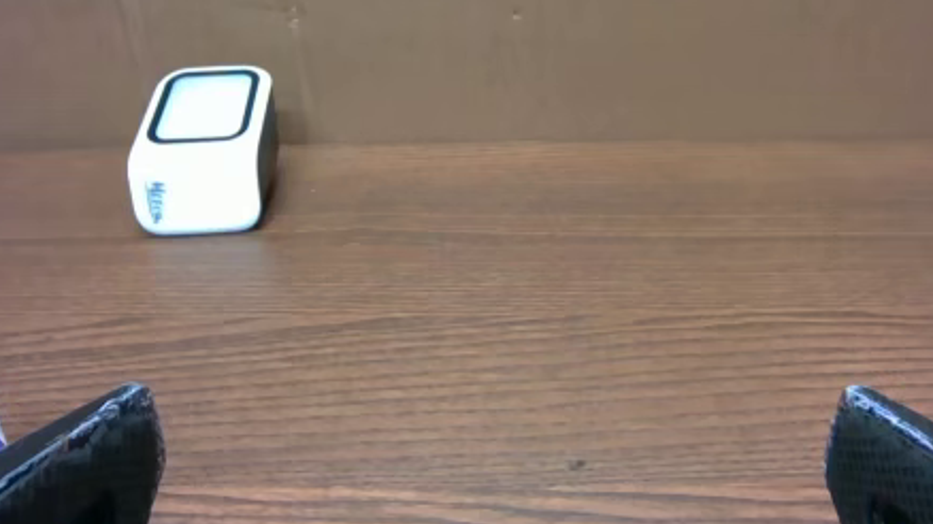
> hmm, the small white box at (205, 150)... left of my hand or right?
left
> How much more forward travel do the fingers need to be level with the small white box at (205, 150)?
0.373 meters
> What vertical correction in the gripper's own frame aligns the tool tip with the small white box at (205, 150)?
0.117 meters down
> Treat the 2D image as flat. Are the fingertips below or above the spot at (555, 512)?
above
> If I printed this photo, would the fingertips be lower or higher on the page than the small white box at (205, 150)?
lower
